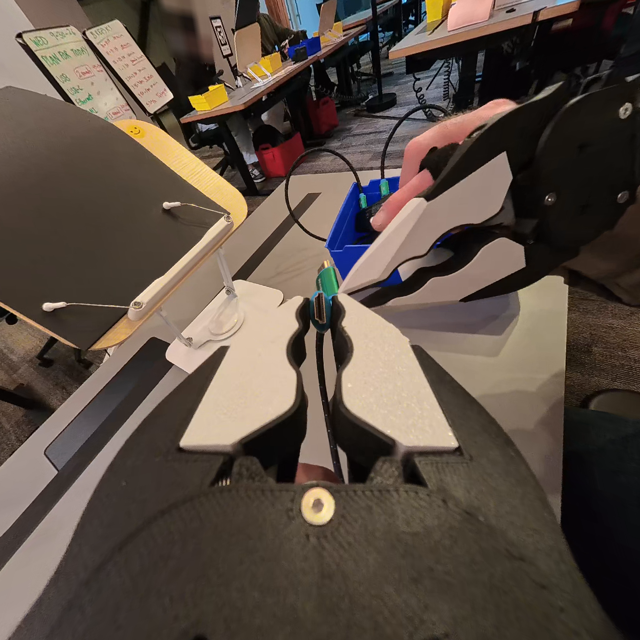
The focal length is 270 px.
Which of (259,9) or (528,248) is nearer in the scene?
(528,248)

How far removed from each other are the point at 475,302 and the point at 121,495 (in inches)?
18.27

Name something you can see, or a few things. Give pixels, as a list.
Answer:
- blue bin (346, 242)

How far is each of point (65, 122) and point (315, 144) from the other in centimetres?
321.4

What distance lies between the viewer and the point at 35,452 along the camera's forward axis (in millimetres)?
469

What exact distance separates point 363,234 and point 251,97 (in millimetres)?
2110

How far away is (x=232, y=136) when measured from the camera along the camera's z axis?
228.5 cm

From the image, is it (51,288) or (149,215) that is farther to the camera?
(149,215)

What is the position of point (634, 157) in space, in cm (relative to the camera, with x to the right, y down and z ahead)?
(15.3, -7.9, 13.1)

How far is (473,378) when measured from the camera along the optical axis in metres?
0.347

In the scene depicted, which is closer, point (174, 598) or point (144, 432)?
point (174, 598)

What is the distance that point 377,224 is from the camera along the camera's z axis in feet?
0.557

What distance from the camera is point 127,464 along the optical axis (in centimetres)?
5.9

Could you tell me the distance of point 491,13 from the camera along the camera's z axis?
4.216ft

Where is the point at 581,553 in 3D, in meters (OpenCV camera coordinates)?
(0.253, 0.226, 0.260)

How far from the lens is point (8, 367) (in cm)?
191.2

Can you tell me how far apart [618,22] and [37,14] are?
24.009 ft

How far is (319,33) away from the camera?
277.5 cm
